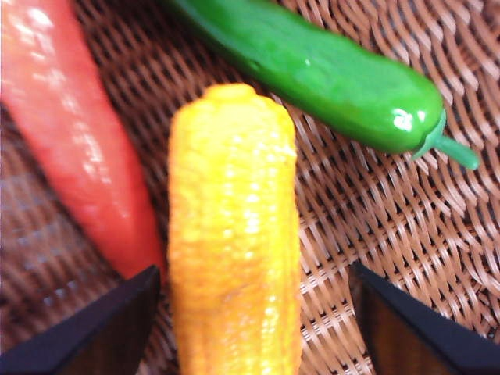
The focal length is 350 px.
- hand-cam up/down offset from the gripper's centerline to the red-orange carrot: 40 millimetres up
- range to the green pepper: 135 millimetres
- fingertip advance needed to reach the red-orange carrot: 18 millimetres
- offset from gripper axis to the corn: 8 millimetres left; 19 millimetres up
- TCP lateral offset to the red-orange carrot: 66 millimetres left
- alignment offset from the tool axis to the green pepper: 26 millimetres right; 65 millimetres up
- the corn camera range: 110 millimetres
